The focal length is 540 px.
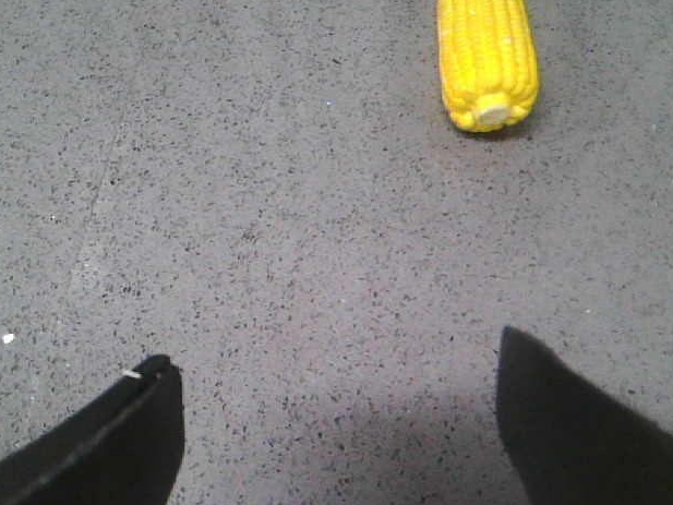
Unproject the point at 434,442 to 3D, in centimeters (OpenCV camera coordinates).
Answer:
(4.2, 8.0, 23.1)

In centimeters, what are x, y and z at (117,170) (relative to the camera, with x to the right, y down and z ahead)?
(-12.0, -4.5, 29.5)

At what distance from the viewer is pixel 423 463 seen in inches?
8.95

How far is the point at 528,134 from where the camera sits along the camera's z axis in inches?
12.20

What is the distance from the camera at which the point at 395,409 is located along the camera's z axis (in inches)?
9.34

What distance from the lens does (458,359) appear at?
24.8cm

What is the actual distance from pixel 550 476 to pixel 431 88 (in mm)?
269

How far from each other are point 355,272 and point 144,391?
0.177 meters

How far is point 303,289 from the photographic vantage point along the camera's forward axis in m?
0.263

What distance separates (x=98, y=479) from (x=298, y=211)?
0.694ft

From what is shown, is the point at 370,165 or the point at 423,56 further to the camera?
the point at 423,56

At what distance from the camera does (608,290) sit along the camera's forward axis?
0.867ft

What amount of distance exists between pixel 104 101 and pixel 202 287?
0.456 ft

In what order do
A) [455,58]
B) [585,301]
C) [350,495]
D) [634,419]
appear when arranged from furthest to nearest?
[455,58] > [585,301] > [350,495] > [634,419]

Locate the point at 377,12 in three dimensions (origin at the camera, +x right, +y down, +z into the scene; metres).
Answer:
(0.028, -0.160, 0.357)

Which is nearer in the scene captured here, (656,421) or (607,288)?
(656,421)

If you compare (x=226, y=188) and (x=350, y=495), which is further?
(x=226, y=188)

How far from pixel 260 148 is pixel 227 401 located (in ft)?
0.461

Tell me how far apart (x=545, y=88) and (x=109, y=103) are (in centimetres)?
26.1

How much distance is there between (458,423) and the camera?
235 mm

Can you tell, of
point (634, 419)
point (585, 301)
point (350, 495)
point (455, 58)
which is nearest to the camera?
point (634, 419)

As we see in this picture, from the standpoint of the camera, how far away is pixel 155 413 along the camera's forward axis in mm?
100

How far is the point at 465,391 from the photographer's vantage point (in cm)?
24.1
